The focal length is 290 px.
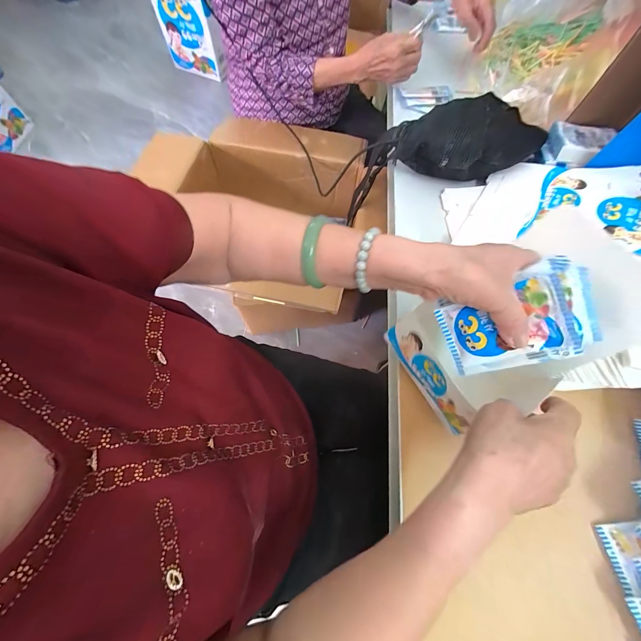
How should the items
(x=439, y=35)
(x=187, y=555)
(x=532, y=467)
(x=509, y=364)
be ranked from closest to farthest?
(x=187, y=555)
(x=532, y=467)
(x=509, y=364)
(x=439, y=35)

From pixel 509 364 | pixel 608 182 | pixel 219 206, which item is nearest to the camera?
pixel 509 364

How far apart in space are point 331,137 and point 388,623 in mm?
872

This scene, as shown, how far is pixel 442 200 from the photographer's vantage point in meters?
0.502

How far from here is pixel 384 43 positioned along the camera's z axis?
0.541 m

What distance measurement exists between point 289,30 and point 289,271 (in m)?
0.653

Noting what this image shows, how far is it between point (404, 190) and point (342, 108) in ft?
1.475

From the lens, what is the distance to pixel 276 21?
610mm

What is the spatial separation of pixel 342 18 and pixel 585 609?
1.104 metres

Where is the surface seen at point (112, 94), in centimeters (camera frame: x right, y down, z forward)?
(-117.9, -128.2, 164.2)

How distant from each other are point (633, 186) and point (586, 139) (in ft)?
0.380

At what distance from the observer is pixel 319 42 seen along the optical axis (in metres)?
0.670

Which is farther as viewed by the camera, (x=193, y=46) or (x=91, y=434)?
(x=193, y=46)

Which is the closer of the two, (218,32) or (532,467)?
(532,467)

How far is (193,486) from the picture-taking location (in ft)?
0.720

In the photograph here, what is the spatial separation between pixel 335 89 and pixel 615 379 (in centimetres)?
85.1

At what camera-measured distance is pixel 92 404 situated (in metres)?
0.187

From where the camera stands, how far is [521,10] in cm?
69.4

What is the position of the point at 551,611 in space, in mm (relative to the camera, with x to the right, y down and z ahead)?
(238, 300, 299)

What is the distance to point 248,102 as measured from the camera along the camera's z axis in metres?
0.755

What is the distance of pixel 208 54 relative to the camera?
1537 millimetres

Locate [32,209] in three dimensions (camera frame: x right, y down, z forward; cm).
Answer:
(-18.0, -6.9, 18.1)

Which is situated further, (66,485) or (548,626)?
(548,626)
